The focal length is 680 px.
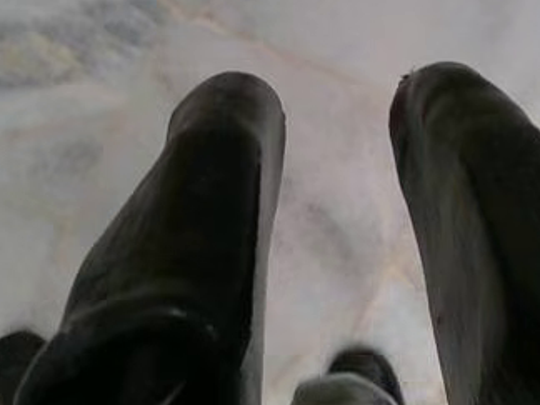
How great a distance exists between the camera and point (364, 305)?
0.626m

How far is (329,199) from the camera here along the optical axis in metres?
0.635

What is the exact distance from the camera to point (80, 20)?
685 mm

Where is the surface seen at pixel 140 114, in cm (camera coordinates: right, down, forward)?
(-12.6, -8.7, 66.9)

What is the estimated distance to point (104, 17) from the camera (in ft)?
2.231

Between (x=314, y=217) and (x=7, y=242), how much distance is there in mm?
304

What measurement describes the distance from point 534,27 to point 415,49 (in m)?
0.112

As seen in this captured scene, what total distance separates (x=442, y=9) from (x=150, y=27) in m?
0.285

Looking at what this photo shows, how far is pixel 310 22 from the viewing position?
2.106 feet

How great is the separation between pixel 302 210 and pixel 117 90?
0.219m

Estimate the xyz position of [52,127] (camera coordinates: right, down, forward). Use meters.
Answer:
(-0.215, -0.075, 0.685)

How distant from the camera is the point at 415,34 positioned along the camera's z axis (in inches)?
24.60

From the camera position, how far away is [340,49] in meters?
0.636

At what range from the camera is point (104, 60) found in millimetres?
678

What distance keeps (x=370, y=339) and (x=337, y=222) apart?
0.111 metres

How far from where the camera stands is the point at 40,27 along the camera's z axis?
692mm

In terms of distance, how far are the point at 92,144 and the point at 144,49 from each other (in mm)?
106

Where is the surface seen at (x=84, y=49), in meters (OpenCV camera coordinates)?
(-0.185, -0.154, 0.682)
